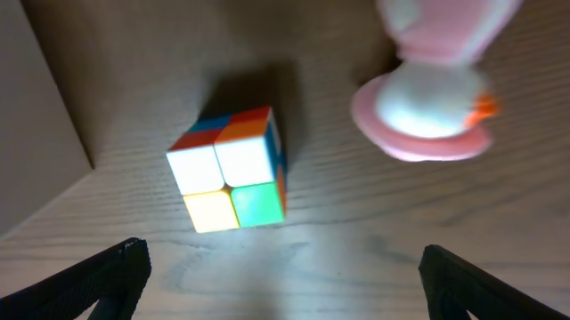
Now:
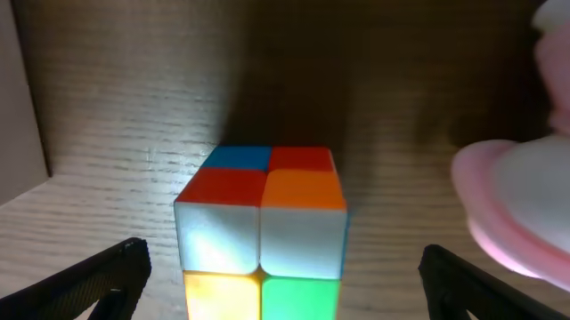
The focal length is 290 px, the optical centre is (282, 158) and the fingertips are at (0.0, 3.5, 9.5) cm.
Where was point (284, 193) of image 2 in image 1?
[229, 134]
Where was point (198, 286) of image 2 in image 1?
[194, 204]
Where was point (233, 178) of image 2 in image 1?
[202, 135]
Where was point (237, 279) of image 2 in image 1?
[215, 194]
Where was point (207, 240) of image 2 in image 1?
[190, 173]
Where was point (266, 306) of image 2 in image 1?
[237, 208]
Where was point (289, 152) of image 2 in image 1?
[243, 114]
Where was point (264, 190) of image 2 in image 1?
[218, 136]
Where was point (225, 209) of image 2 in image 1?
[195, 151]
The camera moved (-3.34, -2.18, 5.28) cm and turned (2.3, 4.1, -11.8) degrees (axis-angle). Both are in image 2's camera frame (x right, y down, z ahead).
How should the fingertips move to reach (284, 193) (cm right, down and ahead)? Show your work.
Match in image 1: (229, 134)
Lens distortion: small
Corrected for the turn = (229, 134) rotated by (-2.3, -4.1, 11.8) degrees = (213, 133)
Disparity in x = 213 - 284 = -71 px
Pixels from centre = 213 - 282 = -69 px
Depth = (focal length · move right - pixels from centre · move ahead) / disparity = (290 · (-3.34) - (-69) · 5.28) / (-71) = (-968.6 - (-364.32)) / (-71) = -604.28 / (-71) = 8.5 cm
Right of the camera = (x - centre x) · depth / focal length = (284 - 282) · 8.5 / 290 = 0.1 cm
Down from the camera = (y - centre y) · depth / focal length = (193 - 158) · 8.5 / 290 = 1.0 cm
Offset = (right, down, depth) - fingertips = (0.1, 1.0, 8.5) - (0.0, 3.5, 9.5) = (0.1, -2.5, -1.0) cm
If I closed now, would that point be between the fingertips? no
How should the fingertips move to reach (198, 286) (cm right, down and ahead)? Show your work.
Match in image 1: (194, 204)
Lens distortion: small
Corrected for the turn = (194, 204) rotated by (-2.3, -4.1, 11.8) degrees = (161, 195)
Disparity in y = 195 - 286 = -91 px
Pixels from centre = 195 - 158 = 37 px
Depth = (focal length · move down - pixels from centre · move ahead) / disparity = (290 · (-2.18) - 37 · 5.28) / (-91) = (-632.2 - 195.36) / (-91) = -827.56 / (-91) = 9.1 cm
Right of the camera = (x - centre x) · depth / focal length = (198 - 282) · 9.1 / 290 = -2.6 cm
Down from the camera = (y - centre y) · depth / focal length = (286 - 158) · 9.1 / 290 = 4.0 cm
Offset = (right, down, depth) - fingertips = (-2.6, 4.0, 9.1) - (0.0, 3.5, 9.5) = (-2.6, 0.5, -0.4) cm
If I closed now, would that point be between the fingertips? maybe
